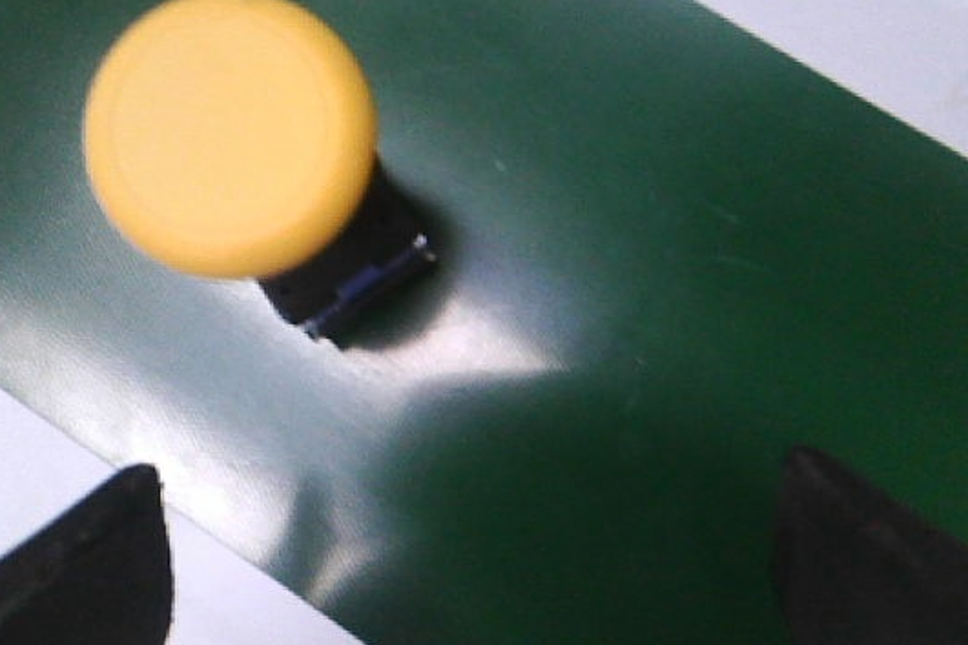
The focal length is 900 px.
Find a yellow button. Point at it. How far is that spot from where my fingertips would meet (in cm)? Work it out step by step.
Where the fingertips would meet: at (489, 527), depth ≈ 11.7 cm
Yellow button: at (230, 112), depth ≈ 10.2 cm
Forward = object depth - fingertip depth = 10.2 - 11.7 = -1.5 cm
Right of the fingertips ≈ -3.0 cm
Down from the fingertips ≈ -5.1 cm
Total distance = √(forward² + right² + down²) = √((-1.5)² + (-3.0)² + (-5.1)²) = 6.1 cm
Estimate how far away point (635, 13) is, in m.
0.189
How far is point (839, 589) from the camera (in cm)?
9.8
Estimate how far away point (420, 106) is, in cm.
18.9
